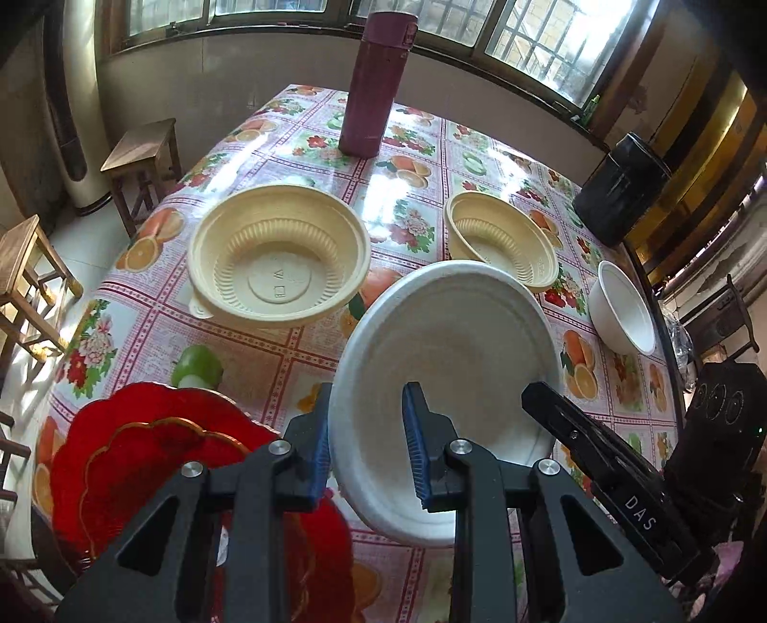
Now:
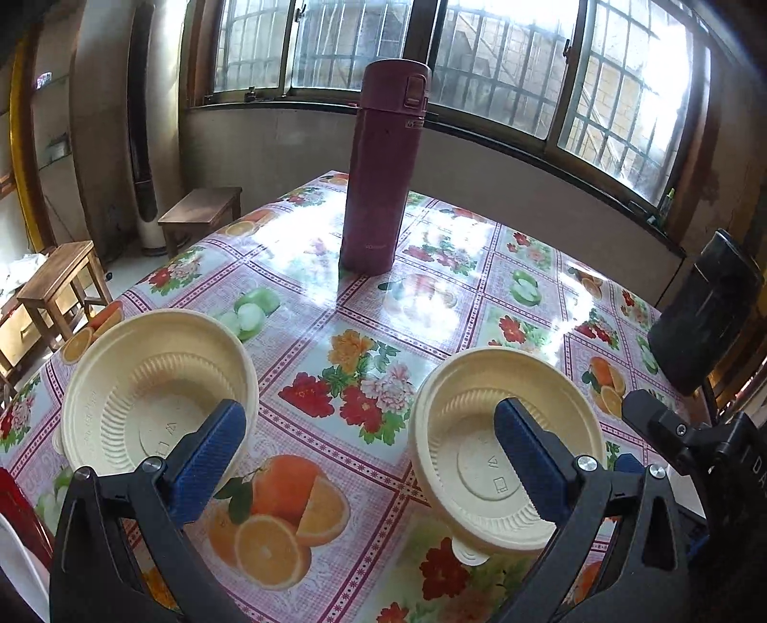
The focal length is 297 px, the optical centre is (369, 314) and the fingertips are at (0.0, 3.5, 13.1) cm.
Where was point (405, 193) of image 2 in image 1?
[393, 99]
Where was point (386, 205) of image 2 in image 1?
[381, 107]
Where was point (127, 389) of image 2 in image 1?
[226, 258]
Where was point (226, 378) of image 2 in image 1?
[316, 227]
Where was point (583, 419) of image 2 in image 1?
[538, 238]
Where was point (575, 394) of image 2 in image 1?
[529, 222]
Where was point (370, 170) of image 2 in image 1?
[372, 84]
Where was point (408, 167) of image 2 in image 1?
[397, 83]
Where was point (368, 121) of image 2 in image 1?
[373, 50]
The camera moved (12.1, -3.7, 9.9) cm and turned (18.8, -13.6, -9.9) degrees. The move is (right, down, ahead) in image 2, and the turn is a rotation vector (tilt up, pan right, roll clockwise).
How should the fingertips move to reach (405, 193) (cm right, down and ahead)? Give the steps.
In image 1: (393, 99)
Lens distortion: too large to triangulate
Depth by eye ≈ 27.7 cm
Right of the camera ≈ 3.6 cm
Down from the camera ≈ -12.0 cm
Offset = (right, down, depth) - fingertips = (3.6, -12.0, 27.7) - (0.0, 3.5, 13.1) = (3.6, -15.5, 14.6) cm
If I closed now, would that point be between the fingertips? no
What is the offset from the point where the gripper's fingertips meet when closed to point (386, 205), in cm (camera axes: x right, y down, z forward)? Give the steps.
In image 1: (381, 107)
Lens distortion: too large to triangulate
Depth by eye ≈ 27.6 cm
Right of the camera ≈ 1.7 cm
Down from the camera ≈ -10.6 cm
Offset = (right, down, depth) - fingertips = (1.7, -10.6, 27.6) - (0.0, 3.5, 13.1) = (1.7, -14.1, 14.5) cm
If I closed now, would that point be between the fingertips? no
